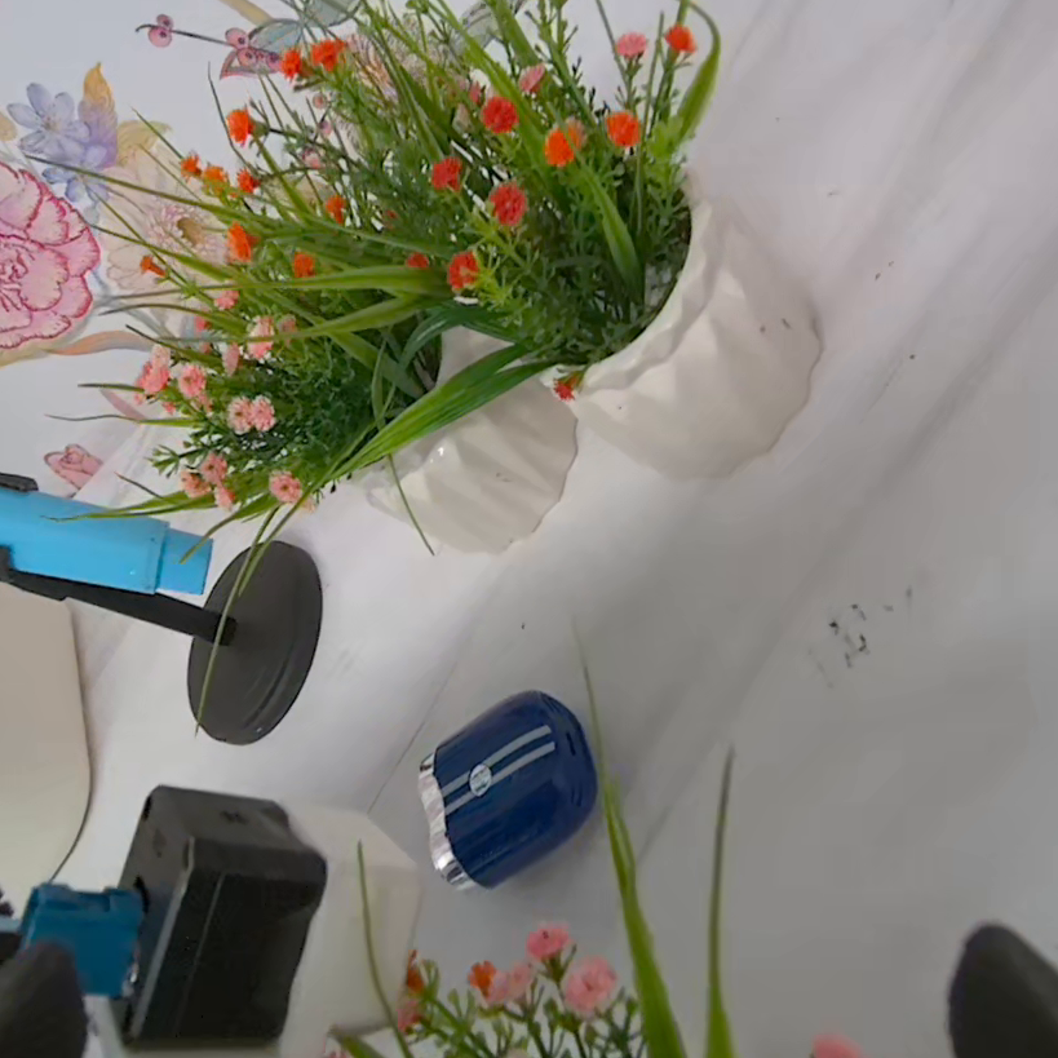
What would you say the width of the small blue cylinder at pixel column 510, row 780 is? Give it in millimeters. 70 mm
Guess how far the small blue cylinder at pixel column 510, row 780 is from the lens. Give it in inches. 12.4 in
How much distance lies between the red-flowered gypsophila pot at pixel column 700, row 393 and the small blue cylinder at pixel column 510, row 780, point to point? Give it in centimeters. 14.6 cm
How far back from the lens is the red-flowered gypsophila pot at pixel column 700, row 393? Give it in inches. 11.6 in
